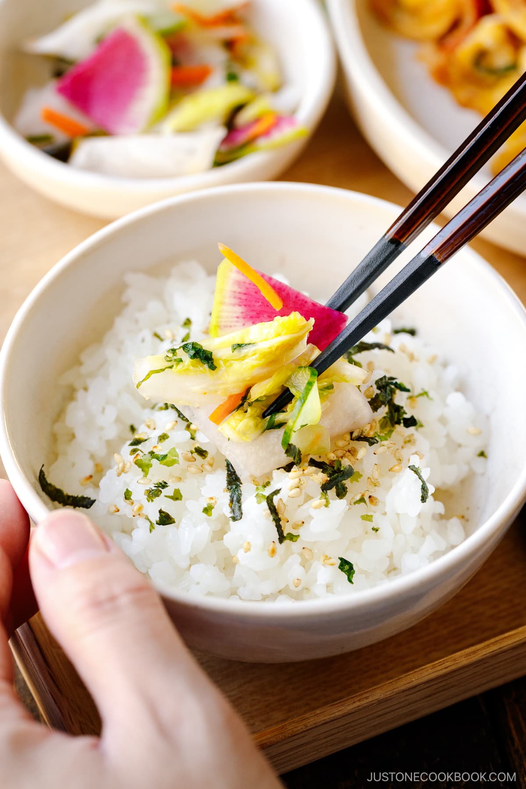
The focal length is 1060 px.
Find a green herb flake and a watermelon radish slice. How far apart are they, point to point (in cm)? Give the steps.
Green herb flake: at (234, 492), depth ≈ 23.6 cm
Watermelon radish slice: at (257, 307), depth ≈ 24.3 cm
Gap across the image ≈ 4.2 cm
Depth gap = 24.3 - 23.6 = 0.7 cm
Straight-line distance = √(gap across the image² + depth gap²) = √(4.2² + 0.7²) = 4.3 cm
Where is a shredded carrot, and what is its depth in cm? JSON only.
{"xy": [252, 277], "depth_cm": 23.5}
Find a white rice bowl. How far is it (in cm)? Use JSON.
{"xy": [204, 480], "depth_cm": 24.3}
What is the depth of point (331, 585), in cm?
22.7
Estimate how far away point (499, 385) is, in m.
0.252
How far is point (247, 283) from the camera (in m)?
0.243
